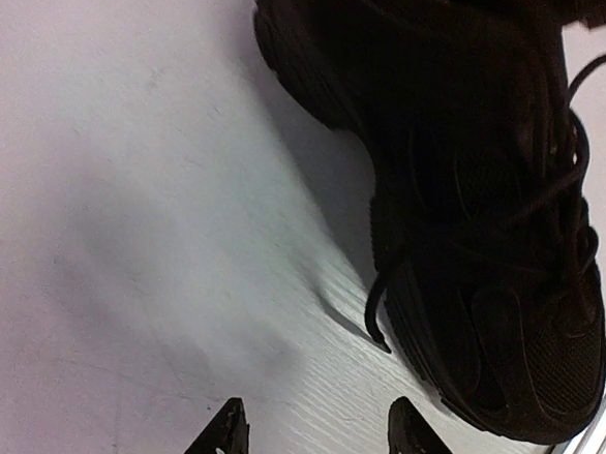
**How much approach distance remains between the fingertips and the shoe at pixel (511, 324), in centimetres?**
1.8 centimetres.

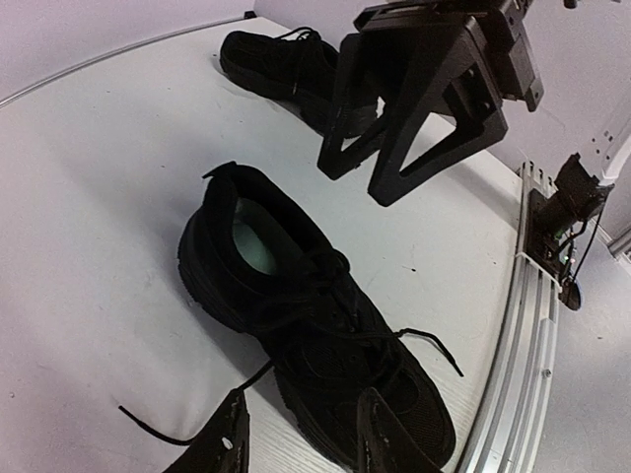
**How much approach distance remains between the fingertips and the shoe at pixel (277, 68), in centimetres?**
42.7 centimetres.

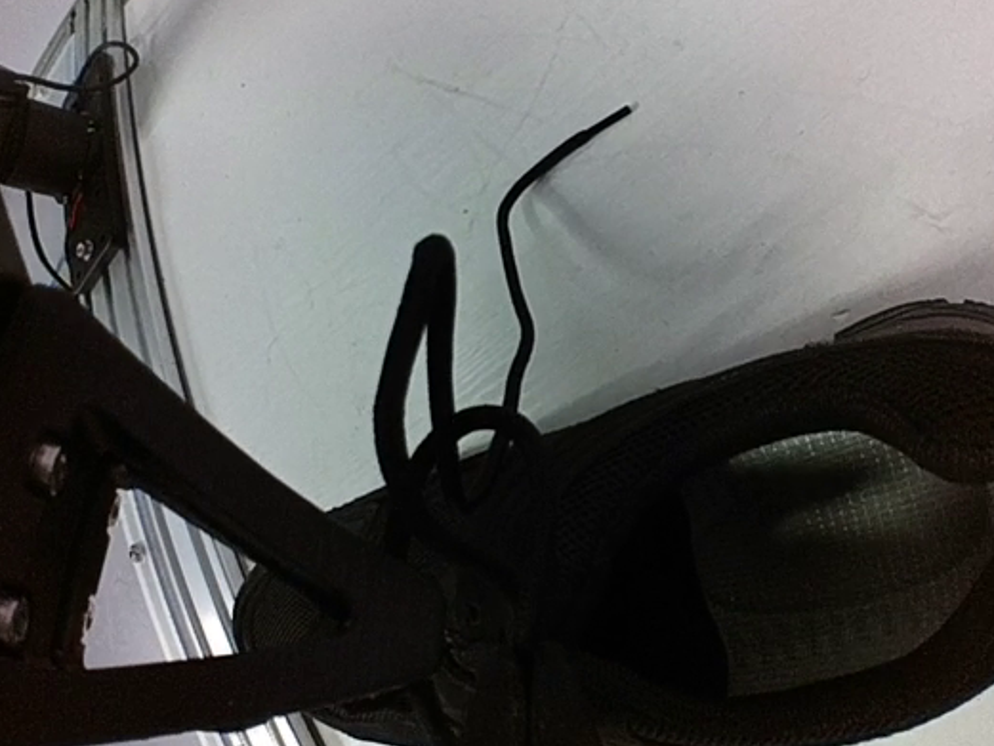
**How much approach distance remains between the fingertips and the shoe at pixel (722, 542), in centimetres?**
4.9 centimetres.

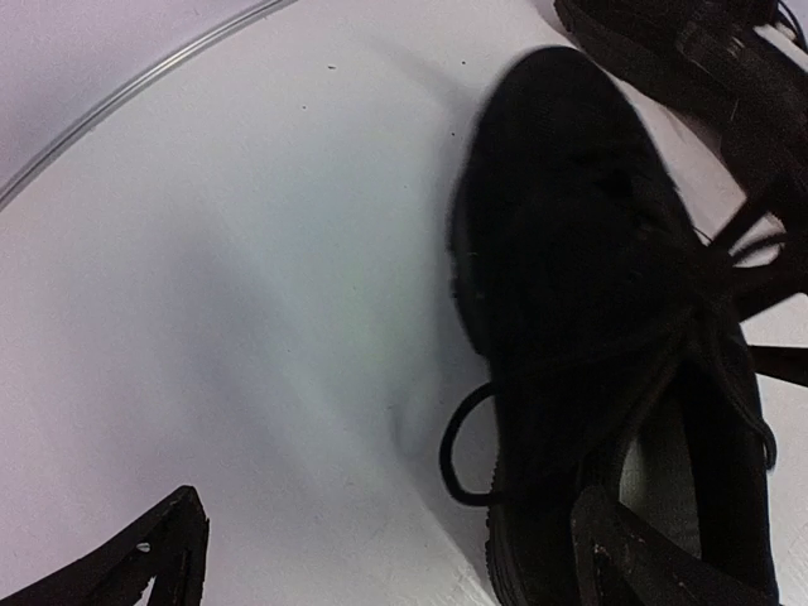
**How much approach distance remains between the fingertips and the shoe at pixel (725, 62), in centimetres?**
16.7 centimetres.

